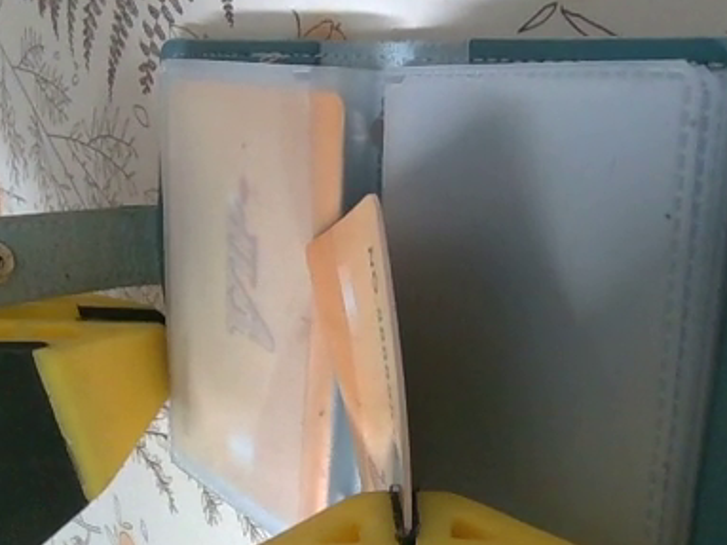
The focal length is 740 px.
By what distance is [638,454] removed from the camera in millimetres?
88

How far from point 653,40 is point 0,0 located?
10.45 inches

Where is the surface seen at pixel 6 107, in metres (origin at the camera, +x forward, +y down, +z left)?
(0.286, -0.063, 0.136)

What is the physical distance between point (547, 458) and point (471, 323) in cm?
2.1

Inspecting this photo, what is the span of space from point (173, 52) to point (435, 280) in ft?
0.31

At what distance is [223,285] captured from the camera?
0.15m

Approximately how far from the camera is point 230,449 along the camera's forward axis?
16.1 cm

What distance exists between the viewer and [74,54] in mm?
231

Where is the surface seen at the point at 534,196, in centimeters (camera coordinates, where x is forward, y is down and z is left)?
(9.4, -1.0, -2.2)

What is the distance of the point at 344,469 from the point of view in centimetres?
13.0

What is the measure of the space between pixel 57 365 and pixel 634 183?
0.12 m

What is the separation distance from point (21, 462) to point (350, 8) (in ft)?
0.36

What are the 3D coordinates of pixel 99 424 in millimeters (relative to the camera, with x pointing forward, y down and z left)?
(160, 32, 56)

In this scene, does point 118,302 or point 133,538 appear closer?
point 118,302

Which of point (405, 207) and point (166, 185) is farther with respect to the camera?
point (166, 185)

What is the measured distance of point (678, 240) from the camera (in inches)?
3.18

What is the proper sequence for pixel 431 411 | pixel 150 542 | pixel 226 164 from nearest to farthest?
pixel 431 411 < pixel 226 164 < pixel 150 542

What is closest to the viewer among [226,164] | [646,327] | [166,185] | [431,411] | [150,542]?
[646,327]

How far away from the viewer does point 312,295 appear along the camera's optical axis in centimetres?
13.0

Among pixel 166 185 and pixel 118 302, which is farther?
pixel 118 302

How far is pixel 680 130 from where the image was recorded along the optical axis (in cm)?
7.8

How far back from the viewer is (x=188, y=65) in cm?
15.1

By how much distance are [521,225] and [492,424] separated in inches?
1.13
